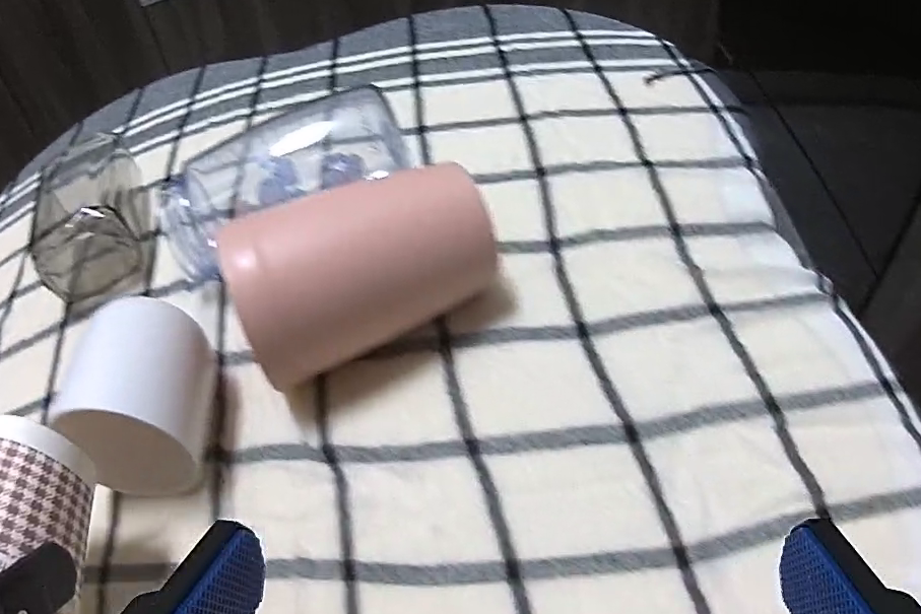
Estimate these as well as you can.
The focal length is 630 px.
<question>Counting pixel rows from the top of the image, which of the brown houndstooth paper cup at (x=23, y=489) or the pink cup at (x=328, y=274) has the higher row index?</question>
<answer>the brown houndstooth paper cup</answer>
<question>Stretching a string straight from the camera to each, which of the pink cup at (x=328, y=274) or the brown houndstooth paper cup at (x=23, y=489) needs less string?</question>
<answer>the brown houndstooth paper cup</answer>
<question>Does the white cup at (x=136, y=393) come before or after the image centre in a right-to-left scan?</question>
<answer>after</answer>
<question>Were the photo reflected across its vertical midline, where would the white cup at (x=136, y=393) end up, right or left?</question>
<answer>right</answer>
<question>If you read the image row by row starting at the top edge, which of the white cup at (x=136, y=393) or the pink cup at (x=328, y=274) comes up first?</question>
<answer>the pink cup</answer>
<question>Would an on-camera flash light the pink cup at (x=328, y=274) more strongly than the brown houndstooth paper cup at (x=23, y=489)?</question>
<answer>no</answer>
